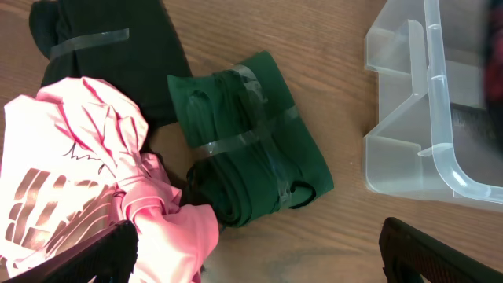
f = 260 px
How far is it, along the gripper's heading, from the fingertips to the green cloth at pixel (234, 178)? A rough figure will do. Reply in plain English.

12 cm from the fingertips.

I'm aiming for the pink garment at pixel (81, 183): left or right from here? Reply in plain English.

I'm going with left.

The gripper tips — how far from the container at pixel (434, 156)? A rough figure will do. Reply in plain English.

It measures 16 cm.

